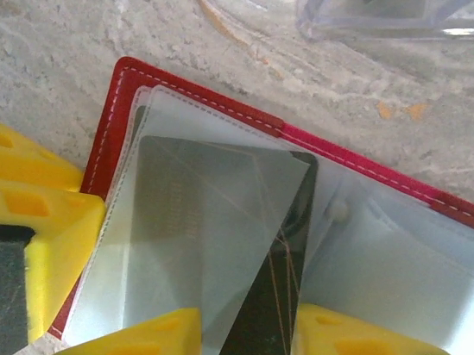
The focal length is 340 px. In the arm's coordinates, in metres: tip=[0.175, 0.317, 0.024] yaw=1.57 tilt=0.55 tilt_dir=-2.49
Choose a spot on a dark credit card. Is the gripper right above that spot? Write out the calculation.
Dark credit card: at (267, 333)
Going straight down, the gripper lands at: (248, 320)
Error right in the picture ≈ 0.005 m
Error up in the picture ≈ -0.004 m
Picture right, in the arm's axes = (cos(yaw), sin(yaw)) = (cos(1.57), sin(1.57)) = (0.001, 1.000)
Picture up, in the arm's axes = (-sin(yaw), cos(yaw)) = (-1.000, 0.001)
Move = error right × picture right + error up × picture up = 0.005 × (0.001, 1.000) + (-0.004) × (-1.000, 0.001) = (0.004, 0.005) m
New position = tip + move = (0.175, 0.317) + (0.004, 0.005) = (0.179, 0.322) m
Distance to move = √(0.004² + 0.005²) = 0.006 m
Lined up (within 0.02 m)? 0.006 < 0.02, so yes
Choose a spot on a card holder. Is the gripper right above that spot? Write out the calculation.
Card holder: at (104, 152)
Going straight down, the gripper lands at: (248, 320)
Error right in the picture ≈ -0.052 m
Error up in the picture ≈ 0.050 m
Picture right, in the arm's axes = (cos(yaw), sin(yaw)) = (cos(1.57), sin(1.57)) = (0.001, 1.000)
Picture up, in the arm's axes = (-sin(yaw), cos(yaw)) = (-1.000, 0.001)
Move = error right × picture right + error up × picture up = -0.052 × (0.001, 1.000) + 0.050 × (-1.000, 0.001) = (-0.050, -0.052) m
New position = tip + move = (0.175, 0.317) + (-0.050, -0.052) = (0.125, 0.265) m
Distance to move = √((-0.050)² + (-0.052)²) = 0.072 m
Lined up (within 0.02 m)? 0.072 ≥ 0.02, so no
